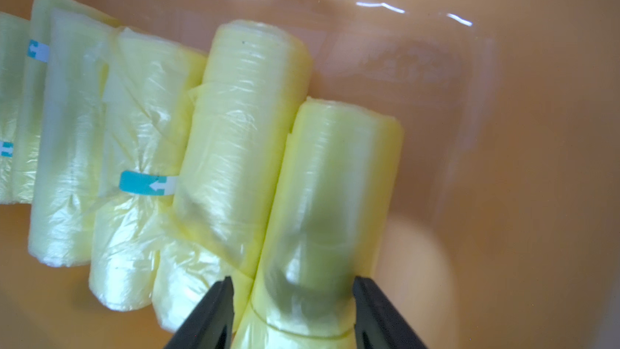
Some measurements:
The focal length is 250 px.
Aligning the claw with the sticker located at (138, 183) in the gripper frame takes 7.4 centimetres to the left and 2.2 centimetres up.
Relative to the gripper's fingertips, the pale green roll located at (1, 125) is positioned 20.5 centimetres to the left, 2.6 centimetres up and 9.9 centimetres forward.
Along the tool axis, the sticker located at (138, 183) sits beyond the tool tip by 3.8 centimetres.
